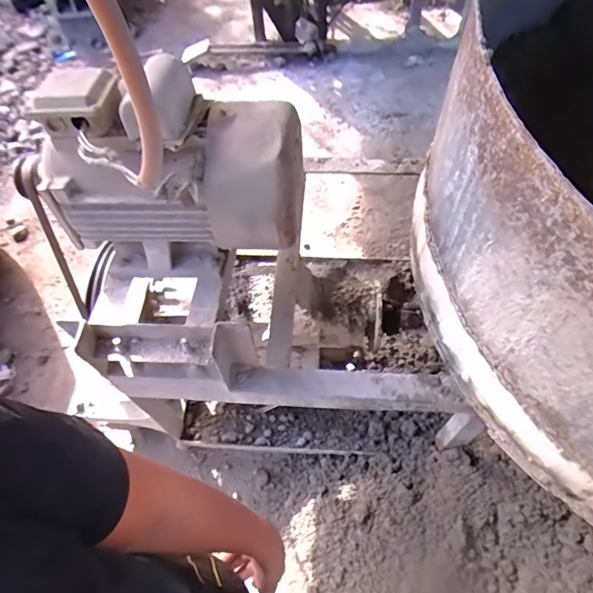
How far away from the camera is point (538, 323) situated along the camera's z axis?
593 mm

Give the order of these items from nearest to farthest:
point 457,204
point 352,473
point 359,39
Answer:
point 457,204, point 352,473, point 359,39

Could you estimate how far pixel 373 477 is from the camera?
4.045 ft

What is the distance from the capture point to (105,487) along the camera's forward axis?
1.022 feet

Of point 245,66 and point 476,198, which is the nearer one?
point 476,198

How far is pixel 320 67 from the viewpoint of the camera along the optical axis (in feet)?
7.559

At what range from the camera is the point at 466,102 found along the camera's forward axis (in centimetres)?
66.3

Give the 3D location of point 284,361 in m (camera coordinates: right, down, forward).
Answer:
(-0.026, 0.138, 0.956)

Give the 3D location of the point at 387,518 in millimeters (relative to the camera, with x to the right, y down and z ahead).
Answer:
(231, 564, 1137)

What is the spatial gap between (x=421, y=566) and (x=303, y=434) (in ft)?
1.524

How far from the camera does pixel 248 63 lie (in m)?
2.342

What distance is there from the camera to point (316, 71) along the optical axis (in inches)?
91.05

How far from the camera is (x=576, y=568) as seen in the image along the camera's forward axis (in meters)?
0.912

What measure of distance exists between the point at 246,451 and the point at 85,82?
3.455 ft

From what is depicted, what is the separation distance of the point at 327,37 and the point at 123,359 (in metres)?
2.259

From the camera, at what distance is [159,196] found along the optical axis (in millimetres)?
688

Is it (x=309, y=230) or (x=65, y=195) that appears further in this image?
(x=309, y=230)

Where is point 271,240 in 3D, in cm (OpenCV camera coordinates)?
(-4.3, -9.6, 77.6)

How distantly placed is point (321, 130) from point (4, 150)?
5.326 ft

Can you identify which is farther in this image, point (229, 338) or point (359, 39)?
point (359, 39)

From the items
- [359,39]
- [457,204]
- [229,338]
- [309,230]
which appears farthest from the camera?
[359,39]

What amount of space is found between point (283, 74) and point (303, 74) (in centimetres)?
10.3

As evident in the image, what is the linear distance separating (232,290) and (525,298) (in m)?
0.721
